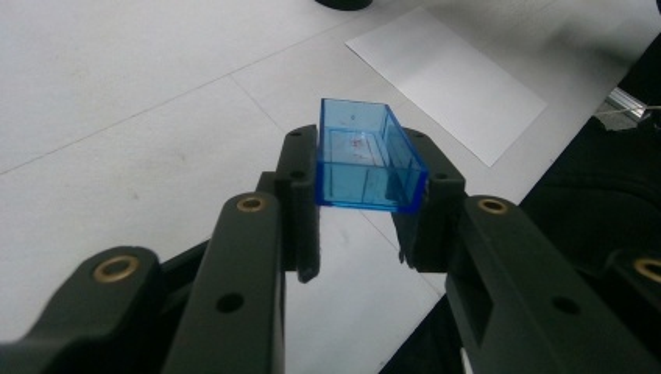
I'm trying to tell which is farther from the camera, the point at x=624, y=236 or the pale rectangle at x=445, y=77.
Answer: the pale rectangle at x=445, y=77
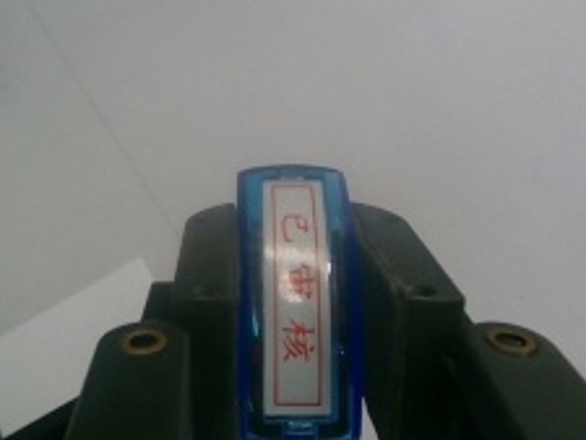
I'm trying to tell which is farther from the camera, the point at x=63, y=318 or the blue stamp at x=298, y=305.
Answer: the point at x=63, y=318
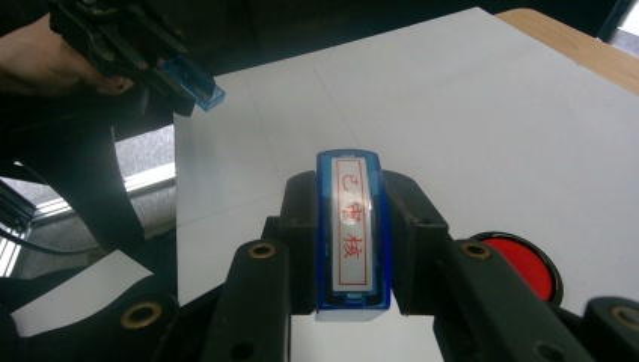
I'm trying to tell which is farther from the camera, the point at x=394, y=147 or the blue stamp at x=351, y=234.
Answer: the point at x=394, y=147
